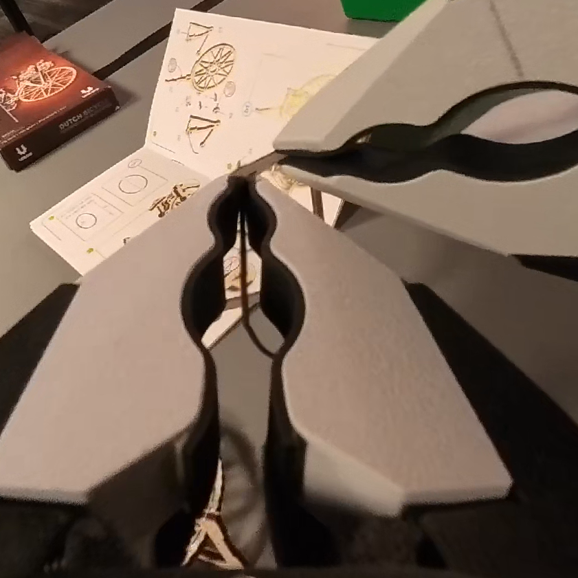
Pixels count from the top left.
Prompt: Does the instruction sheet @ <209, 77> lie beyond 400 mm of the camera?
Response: No.

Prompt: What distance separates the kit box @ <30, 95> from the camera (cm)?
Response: Depth: 41.3 cm.

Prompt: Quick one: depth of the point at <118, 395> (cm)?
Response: I'd estimate 7.6 cm.

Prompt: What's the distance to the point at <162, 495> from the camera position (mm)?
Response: It's about 70 mm away.

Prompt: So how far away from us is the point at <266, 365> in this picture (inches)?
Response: I'd say 8.6 in.

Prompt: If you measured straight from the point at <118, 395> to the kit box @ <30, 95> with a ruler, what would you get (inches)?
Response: Roughly 16.6 in.

